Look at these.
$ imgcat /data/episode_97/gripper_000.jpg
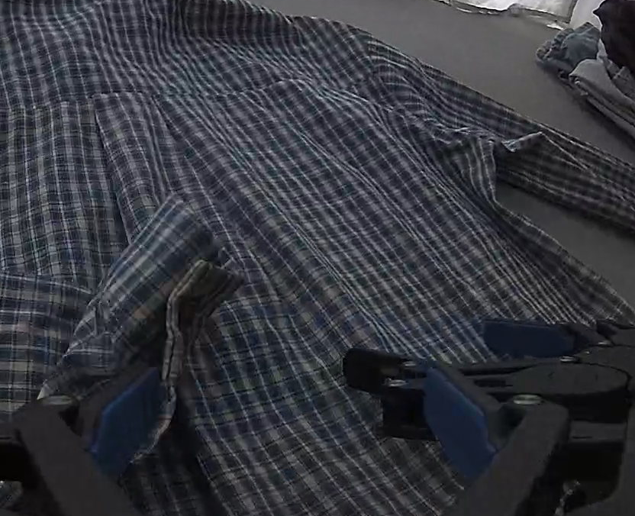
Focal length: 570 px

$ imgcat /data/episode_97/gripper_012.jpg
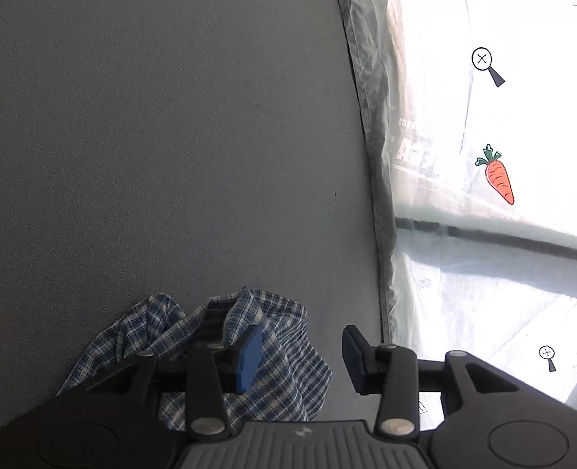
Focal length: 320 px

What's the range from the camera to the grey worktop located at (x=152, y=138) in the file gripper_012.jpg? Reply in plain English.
Looking through the camera, the grey worktop located at (x=152, y=138) in the file gripper_012.jpg is about 17.5 cm away.
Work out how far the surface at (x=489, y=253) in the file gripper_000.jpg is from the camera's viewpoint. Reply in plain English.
The surface at (x=489, y=253) in the file gripper_000.jpg appears at a camera distance of 34.7 cm.
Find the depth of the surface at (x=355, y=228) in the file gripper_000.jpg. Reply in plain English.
From where the picture was taken, the surface at (x=355, y=228) in the file gripper_000.jpg is about 32.2 cm away.
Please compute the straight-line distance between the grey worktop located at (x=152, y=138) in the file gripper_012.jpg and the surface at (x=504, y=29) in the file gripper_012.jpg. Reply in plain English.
The segment joining the grey worktop located at (x=152, y=138) in the file gripper_012.jpg and the surface at (x=504, y=29) in the file gripper_012.jpg has a length of 32.7 cm.
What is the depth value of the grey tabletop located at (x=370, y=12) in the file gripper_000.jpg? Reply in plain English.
In camera coordinates, the grey tabletop located at (x=370, y=12) in the file gripper_000.jpg has a depth of 56.0 cm.
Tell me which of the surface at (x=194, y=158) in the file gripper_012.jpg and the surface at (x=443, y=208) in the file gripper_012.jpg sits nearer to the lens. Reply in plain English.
In the comparison between the surface at (x=194, y=158) in the file gripper_012.jpg and the surface at (x=443, y=208) in the file gripper_012.jpg, the closer to the camera is the surface at (x=194, y=158) in the file gripper_012.jpg.
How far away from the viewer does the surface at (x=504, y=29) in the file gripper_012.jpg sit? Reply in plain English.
The surface at (x=504, y=29) in the file gripper_012.jpg appears at a camera distance of 21.2 cm.
